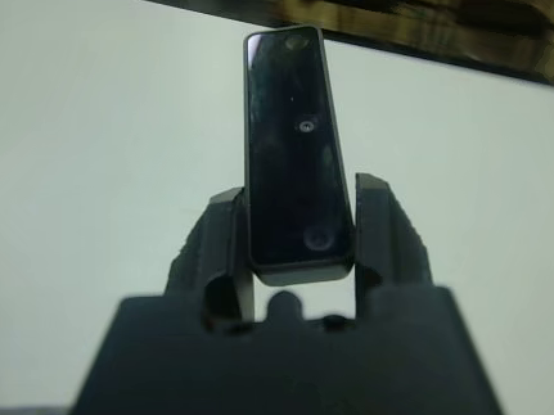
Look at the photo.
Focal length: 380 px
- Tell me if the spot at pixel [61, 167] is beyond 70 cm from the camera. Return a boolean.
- False
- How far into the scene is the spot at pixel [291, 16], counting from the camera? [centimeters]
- 265.6 cm.
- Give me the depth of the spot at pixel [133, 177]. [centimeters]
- 30.7 cm.
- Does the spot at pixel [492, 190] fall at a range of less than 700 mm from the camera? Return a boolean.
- True
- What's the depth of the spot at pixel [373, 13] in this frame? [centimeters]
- 240.8 cm.
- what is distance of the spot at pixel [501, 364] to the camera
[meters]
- 0.200 m.
